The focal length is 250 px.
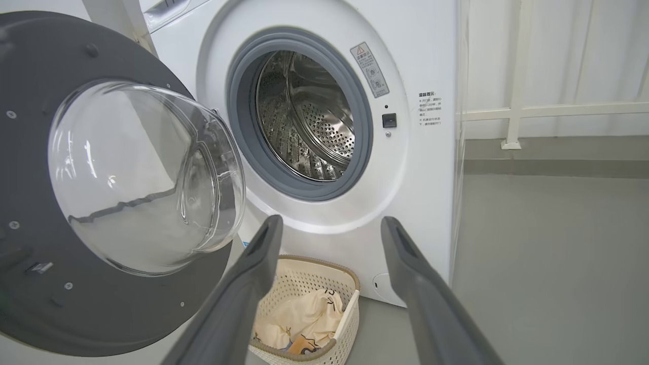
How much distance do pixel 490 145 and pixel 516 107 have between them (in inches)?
7.83

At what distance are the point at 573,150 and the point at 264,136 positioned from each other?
117.6cm

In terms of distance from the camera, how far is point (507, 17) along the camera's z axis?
87.2cm

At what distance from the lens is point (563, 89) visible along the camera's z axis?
89.7cm

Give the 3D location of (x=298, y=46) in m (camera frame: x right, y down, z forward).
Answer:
(-0.038, -0.216, 0.391)

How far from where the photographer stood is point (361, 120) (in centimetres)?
40.4

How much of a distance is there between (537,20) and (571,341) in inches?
40.34

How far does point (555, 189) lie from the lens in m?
0.867

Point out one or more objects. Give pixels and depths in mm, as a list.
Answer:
- white railing [512,111]: 970 mm

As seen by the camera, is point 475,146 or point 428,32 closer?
point 428,32

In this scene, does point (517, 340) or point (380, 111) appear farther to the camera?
point (517, 340)

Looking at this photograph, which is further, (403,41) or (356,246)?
(356,246)

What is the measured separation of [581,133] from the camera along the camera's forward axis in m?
0.975

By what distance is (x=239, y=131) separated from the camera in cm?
53.7

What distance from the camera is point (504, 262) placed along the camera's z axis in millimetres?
640

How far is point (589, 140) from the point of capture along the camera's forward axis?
95.9 centimetres

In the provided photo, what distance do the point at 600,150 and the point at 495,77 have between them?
481 millimetres

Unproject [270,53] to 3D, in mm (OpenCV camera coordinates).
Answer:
(-96, -238, 455)
